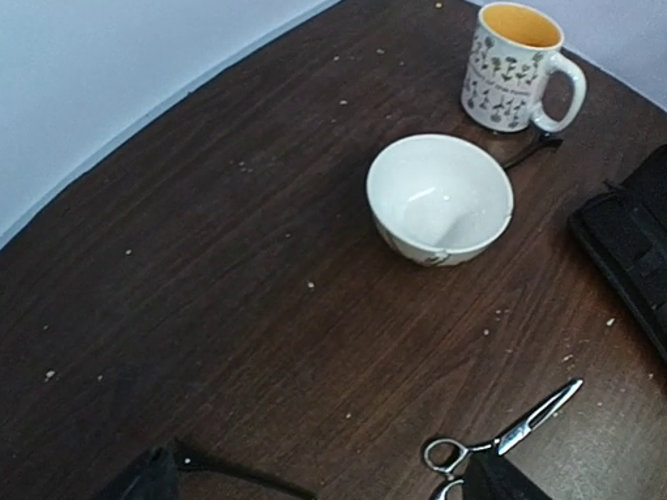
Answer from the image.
Input: What depth does the camera see the spot at <247, 235> at (inches)? Answer in JSON.
Output: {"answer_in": 15.5}
Input: Camera-to-spot at <332, 200> range (inches)? Answer in JSON.
Output: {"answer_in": 16.2}
Input: which one closer to camera, the thin black stick @ <247, 475> or the white bowl @ <439, 201>? Answer in JSON.
Output: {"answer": "thin black stick"}
Input: what depth is the spot at <599, 154> at
(in inches) Answer in JSON.
Output: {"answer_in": 17.2}
